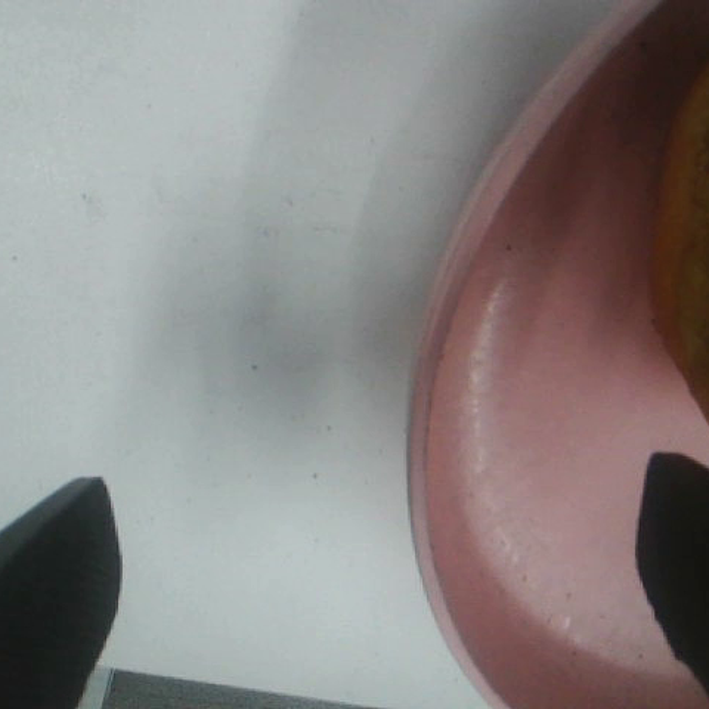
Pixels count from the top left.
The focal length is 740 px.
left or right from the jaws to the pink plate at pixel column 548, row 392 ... Right.
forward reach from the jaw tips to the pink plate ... 4 centimeters.
